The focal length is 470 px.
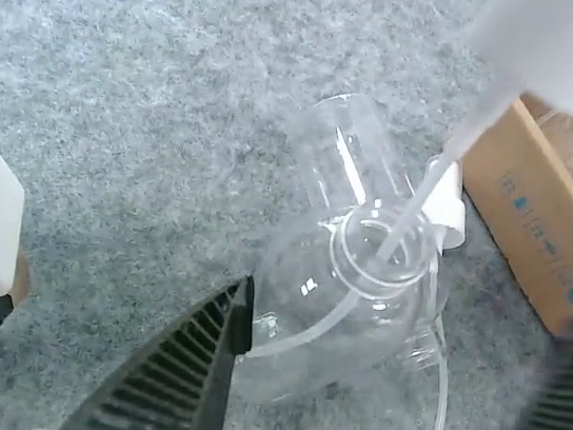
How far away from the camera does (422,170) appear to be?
0.241 metres

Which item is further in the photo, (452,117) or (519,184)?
(452,117)

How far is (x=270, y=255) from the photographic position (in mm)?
200

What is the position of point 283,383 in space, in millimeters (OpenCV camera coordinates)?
(-1, 65, 183)

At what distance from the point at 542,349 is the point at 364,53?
7.00 inches

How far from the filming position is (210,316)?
4.52 inches

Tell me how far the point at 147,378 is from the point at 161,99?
0.544 feet

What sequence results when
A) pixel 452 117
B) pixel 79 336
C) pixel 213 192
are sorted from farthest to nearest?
pixel 452 117 > pixel 213 192 > pixel 79 336

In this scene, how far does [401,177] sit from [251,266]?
0.089 metres

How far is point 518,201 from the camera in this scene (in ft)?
0.677

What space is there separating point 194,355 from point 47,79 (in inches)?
6.99

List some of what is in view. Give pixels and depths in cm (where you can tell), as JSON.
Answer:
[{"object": "clear bottle", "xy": [317, 327]}, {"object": "box wall", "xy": [544, 206], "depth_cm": 19.4}]

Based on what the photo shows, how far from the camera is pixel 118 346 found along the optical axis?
182 millimetres

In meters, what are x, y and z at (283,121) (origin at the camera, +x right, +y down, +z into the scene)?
(-0.001, -0.047, 0.238)

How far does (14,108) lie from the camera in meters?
0.214

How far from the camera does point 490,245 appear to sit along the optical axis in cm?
23.1

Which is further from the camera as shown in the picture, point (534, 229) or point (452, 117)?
point (452, 117)

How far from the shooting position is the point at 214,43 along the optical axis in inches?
9.84
